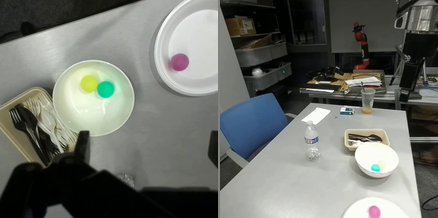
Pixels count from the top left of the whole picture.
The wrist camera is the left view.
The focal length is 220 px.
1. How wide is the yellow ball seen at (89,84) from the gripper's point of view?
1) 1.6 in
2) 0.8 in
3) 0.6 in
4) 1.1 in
1)
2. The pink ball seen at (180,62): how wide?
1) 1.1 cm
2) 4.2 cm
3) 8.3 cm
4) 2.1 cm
2)
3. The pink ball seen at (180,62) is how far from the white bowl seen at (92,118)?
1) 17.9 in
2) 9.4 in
2)
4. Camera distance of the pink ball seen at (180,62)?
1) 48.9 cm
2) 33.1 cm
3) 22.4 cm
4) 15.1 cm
1)
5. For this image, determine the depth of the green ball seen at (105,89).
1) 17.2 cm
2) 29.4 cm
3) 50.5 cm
3)
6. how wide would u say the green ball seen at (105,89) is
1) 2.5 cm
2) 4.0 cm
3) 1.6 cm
2)
